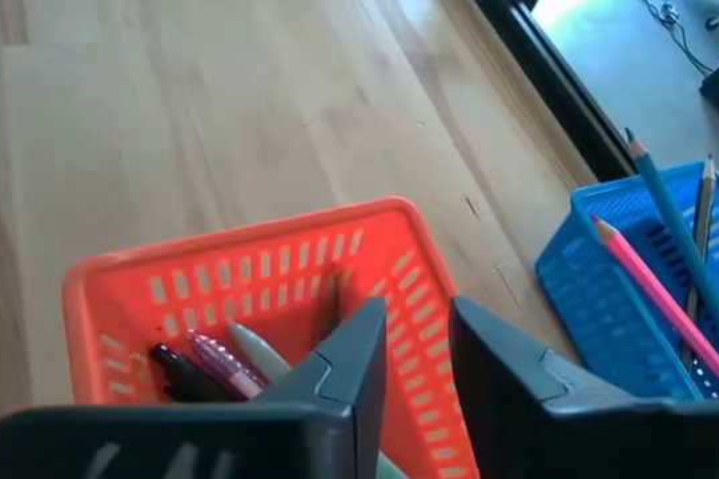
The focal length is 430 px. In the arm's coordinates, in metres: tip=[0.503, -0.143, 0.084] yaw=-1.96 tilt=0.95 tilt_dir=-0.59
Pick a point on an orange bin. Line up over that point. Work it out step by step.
Orange bin: at (260, 274)
Where the gripper would land: (351, 389)
Error right in the image ≈ -0.044 m
Error up in the image ≈ 0.030 m
Image right, in the arm's axes = (cos(yaw), sin(yaw)) = (cos(-1.96), sin(-1.96)) = (-0.379, -0.925)
Image up, in the arm's axes = (-sin(yaw), cos(yaw)) = (0.925, -0.379)
Move = error right × image right + error up × image up = -0.044 × (-0.379, -0.925) + 0.030 × (0.925, -0.379) = (0.044, 0.029) m
Target = tip + move = (0.503, -0.143) + (0.044, 0.029) = (0.547, -0.114) m
Length of the move = √(0.044² + 0.029²) = 0.053 m
Lined up before the move (within 0.02 m)? 0.053 ≥ 0.02, so no
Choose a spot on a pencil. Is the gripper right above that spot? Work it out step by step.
Pencil: at (618, 246)
Where the gripper would land: (351, 389)
Error right in the image ≈ 0.097 m
Error up in the image ≈ 0.051 m
Image right, in the arm's axes = (cos(yaw), sin(yaw)) = (cos(-1.96), sin(-1.96)) = (-0.379, -0.925)
Image up, in the arm's axes = (-sin(yaw), cos(yaw)) = (0.925, -0.379)
Move = error right × image right + error up × image up = 0.097 × (-0.379, -0.925) + 0.051 × (0.925, -0.379) = (0.010, -0.109) m
Target = tip + move = (0.503, -0.143) + (0.010, -0.109) = (0.513, -0.252) m
Length of the move = √(0.010² + (-0.109)²) = 0.109 m
Lined up (within 0.02 m)? 0.109 ≥ 0.02, so no
